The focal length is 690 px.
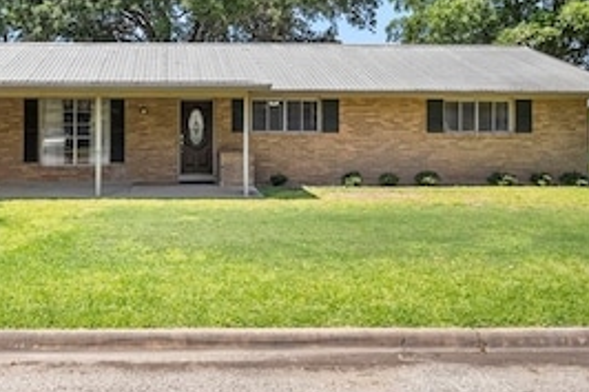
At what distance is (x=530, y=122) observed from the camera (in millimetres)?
17580

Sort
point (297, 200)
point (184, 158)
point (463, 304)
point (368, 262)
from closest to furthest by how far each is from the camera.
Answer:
point (463, 304), point (368, 262), point (297, 200), point (184, 158)

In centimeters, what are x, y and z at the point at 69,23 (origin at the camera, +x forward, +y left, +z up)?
(2812, 967, 743)

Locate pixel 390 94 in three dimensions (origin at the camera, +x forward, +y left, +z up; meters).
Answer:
(16.19, -2.13, 2.38)

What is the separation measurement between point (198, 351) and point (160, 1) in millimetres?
26551

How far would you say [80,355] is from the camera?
4.86 metres

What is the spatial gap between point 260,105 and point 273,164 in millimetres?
1436

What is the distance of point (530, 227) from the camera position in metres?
10.6

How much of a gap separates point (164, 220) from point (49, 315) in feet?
16.4

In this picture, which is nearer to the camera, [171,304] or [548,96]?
[171,304]

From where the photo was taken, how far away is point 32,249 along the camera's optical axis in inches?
308

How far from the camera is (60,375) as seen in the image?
176 inches

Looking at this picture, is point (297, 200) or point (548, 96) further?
point (548, 96)

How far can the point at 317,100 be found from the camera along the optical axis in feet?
53.6

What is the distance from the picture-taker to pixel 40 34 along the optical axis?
2859 centimetres

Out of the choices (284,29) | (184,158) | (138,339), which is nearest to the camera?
(138,339)

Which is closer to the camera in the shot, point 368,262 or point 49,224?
point 368,262

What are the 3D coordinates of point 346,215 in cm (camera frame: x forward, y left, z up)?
(1117, -76, -27)

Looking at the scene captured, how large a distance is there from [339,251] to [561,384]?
3585 mm

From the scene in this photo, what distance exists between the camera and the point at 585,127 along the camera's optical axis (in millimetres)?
17902

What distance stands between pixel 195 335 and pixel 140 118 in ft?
36.0

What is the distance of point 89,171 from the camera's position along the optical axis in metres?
15.2

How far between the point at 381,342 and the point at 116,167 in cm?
1119
